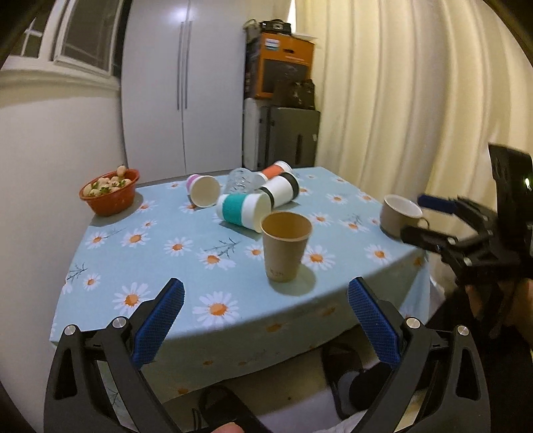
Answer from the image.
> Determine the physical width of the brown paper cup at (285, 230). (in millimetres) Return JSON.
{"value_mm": 56}
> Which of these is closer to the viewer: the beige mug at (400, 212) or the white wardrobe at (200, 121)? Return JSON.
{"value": "beige mug"}
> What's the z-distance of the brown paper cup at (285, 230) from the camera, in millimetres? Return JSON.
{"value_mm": 303}
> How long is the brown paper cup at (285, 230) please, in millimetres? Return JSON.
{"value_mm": 100}
